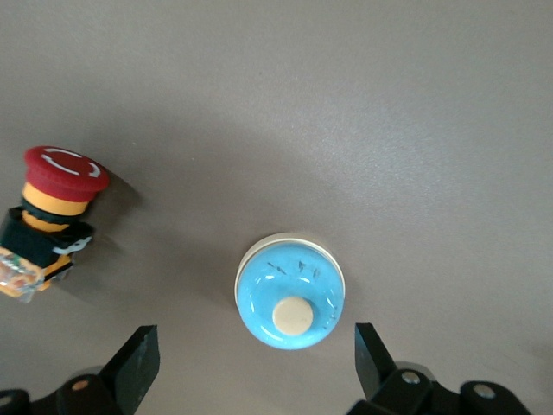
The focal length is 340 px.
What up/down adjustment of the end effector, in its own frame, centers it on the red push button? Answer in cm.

7.7 centimetres up

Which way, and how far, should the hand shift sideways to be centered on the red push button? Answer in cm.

9.2 centimetres to the left

